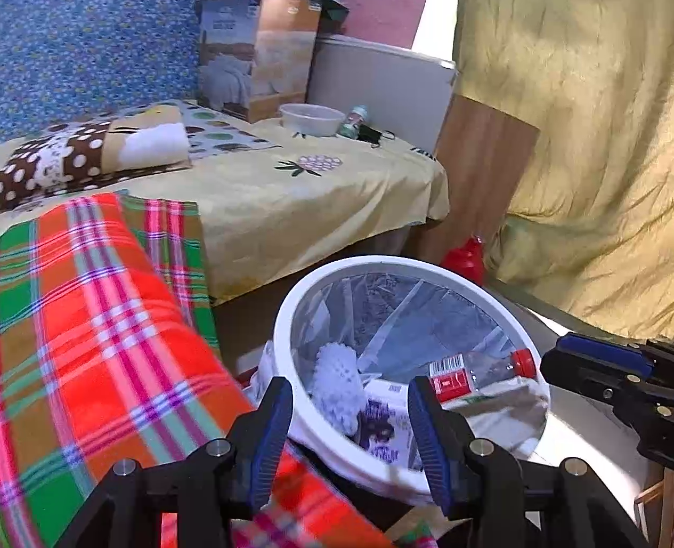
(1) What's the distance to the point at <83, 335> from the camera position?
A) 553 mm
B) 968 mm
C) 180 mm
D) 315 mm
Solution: C
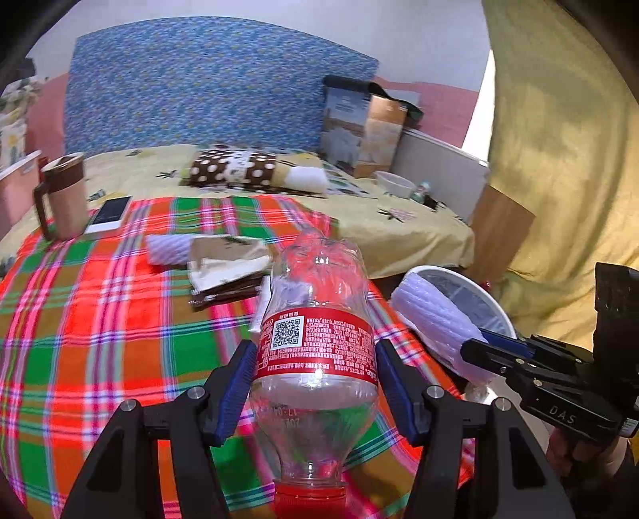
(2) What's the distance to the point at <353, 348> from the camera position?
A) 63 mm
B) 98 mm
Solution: B
